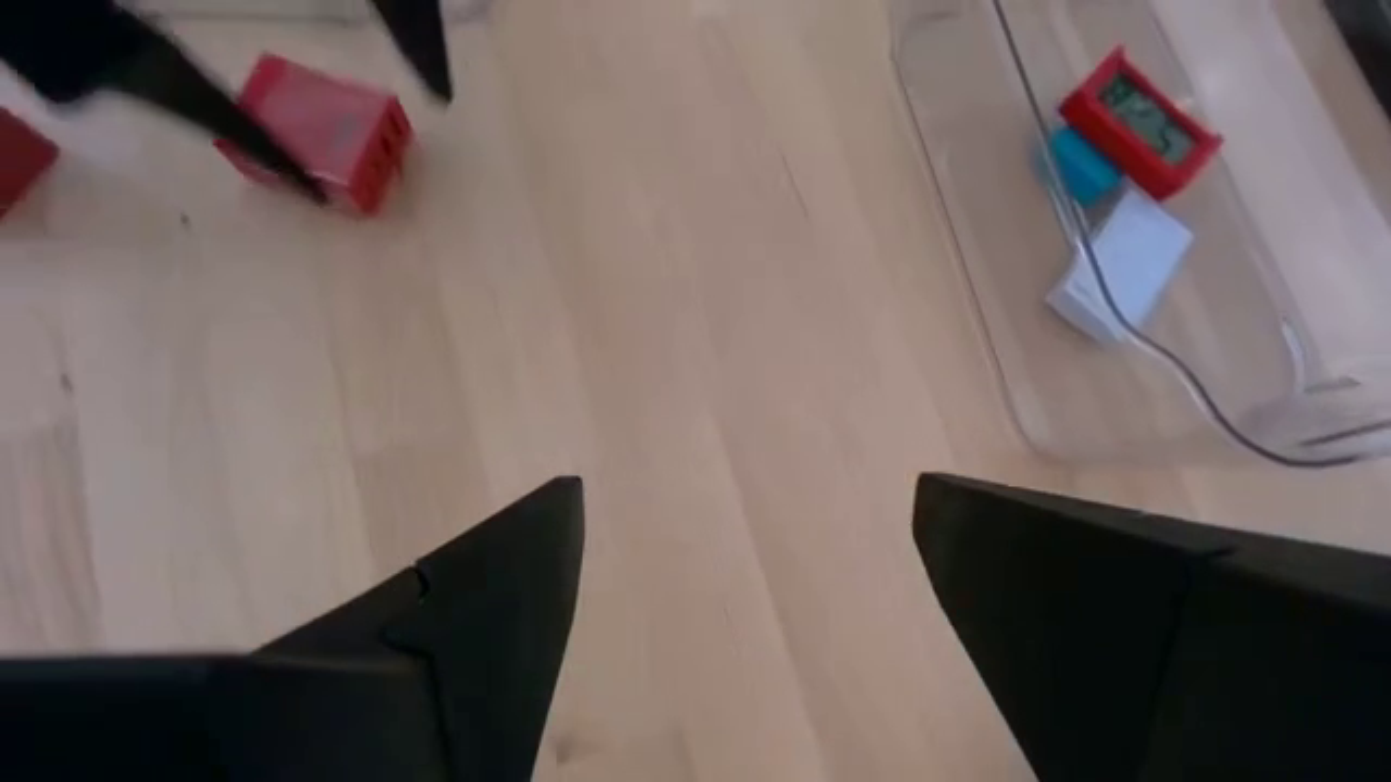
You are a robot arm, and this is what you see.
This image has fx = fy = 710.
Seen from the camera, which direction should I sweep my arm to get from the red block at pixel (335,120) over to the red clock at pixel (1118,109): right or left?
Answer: Right
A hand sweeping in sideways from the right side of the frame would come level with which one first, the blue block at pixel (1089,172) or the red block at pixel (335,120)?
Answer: The blue block
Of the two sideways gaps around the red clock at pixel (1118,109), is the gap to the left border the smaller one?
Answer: No
